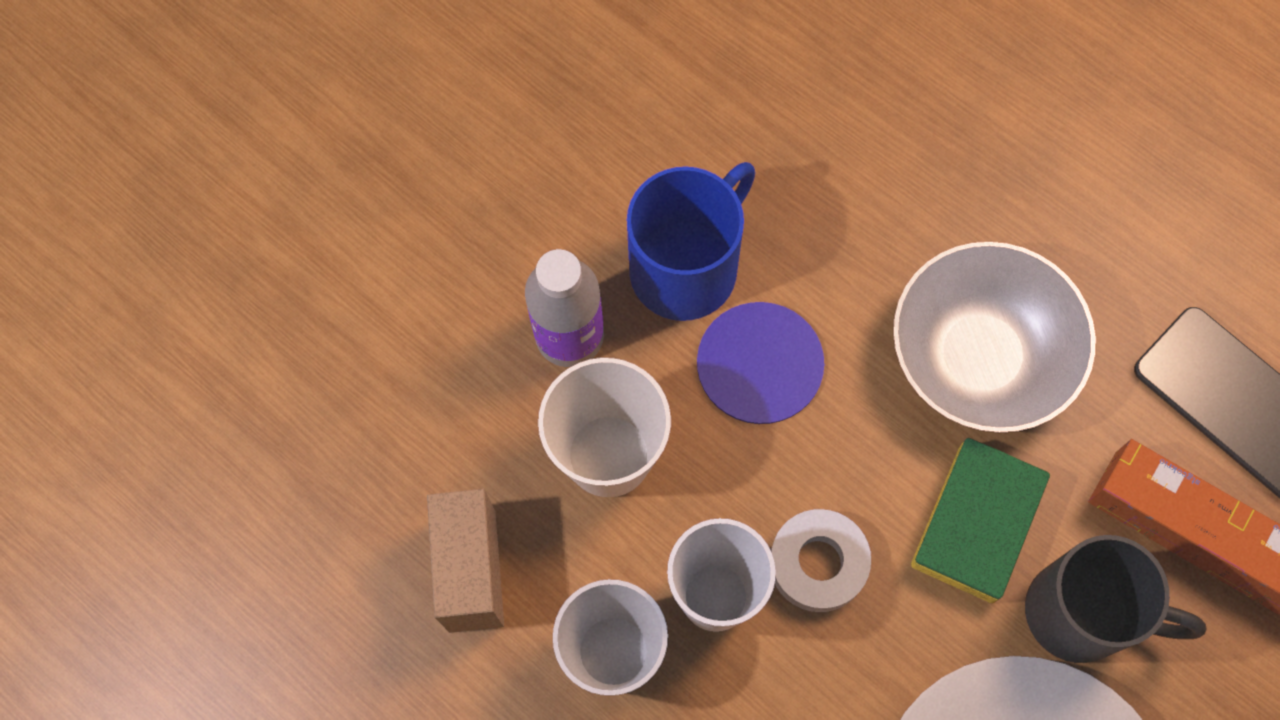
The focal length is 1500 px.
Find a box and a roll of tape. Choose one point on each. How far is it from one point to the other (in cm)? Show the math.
Box: at (465, 561), depth: about 99.9 cm
Roll of tape: at (833, 535), depth: about 105.7 cm
Gap in the image plane: about 25.3 cm
Depth gap = 105.7 - 99.9 = 5.8 cm
Straight-line distance = sqrt(gap in the image plane^2 + depth gap^2) = sqrt(25.3^2 + 5.8^2) = 26.0 cm
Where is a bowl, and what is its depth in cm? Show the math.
Pixel: (994, 336)
Edge pixels: (894, 337), (1094, 337)
Size in the image = 1094 - 894 = 200 px
Physical size: about 14.3 cm
Distance from the camera = focal length * physical size / size in the image = 1500 * 14.3 / 200 = 107.2 cm
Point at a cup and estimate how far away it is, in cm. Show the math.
Pixel: (610, 637)
Edge pixels: (553, 637), (666, 637)
Size in the image = 666 - 553 = 113 px
Physical size: about 7.5 cm
Distance from the camera = focal length * physical size / size in the image = 1500 * 7.5 / 113 = 99.6 cm
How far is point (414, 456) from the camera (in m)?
1.098
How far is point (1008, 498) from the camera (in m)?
1.058
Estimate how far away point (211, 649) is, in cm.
105.7
